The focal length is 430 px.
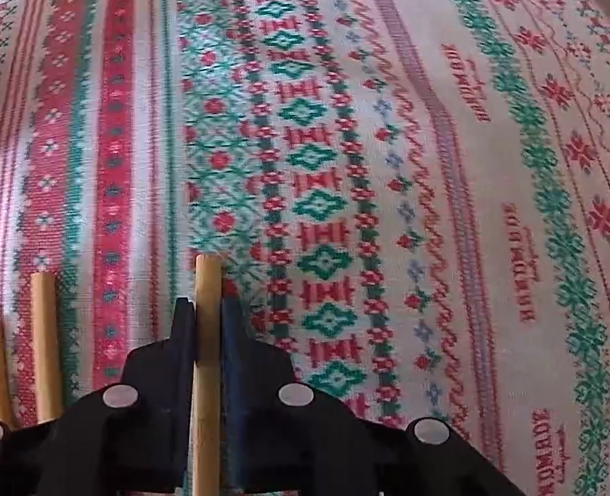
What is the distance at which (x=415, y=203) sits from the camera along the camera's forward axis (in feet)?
0.462

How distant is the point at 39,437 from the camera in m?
0.061

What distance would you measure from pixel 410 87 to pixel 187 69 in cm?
8.5

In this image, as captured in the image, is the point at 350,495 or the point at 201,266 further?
the point at 201,266

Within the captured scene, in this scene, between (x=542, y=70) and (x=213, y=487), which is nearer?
(x=213, y=487)

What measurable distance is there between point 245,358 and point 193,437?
0.152ft

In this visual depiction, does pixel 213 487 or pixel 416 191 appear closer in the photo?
pixel 213 487

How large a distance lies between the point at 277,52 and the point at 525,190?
10.7 cm

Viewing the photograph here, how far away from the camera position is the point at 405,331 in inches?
5.08

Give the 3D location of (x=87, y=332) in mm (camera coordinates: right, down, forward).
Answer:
(-67, 28, 123)

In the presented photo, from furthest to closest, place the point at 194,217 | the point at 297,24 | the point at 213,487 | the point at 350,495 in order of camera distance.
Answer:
the point at 297,24 → the point at 194,217 → the point at 213,487 → the point at 350,495

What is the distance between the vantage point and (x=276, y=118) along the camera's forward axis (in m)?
0.147

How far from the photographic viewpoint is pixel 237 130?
145 mm

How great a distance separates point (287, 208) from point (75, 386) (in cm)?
8.8

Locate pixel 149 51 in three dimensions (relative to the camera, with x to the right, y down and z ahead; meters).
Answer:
(-0.060, -0.078, 0.152)

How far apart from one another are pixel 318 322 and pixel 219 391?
0.036 metres

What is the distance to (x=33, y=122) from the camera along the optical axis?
0.141 m

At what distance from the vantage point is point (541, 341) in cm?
13.0

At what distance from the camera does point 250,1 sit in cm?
16.3

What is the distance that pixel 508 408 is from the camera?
123 mm

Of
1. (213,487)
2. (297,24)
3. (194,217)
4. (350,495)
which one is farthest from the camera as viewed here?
(297,24)

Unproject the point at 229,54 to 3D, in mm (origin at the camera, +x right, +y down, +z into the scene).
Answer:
(-26, -73, 151)
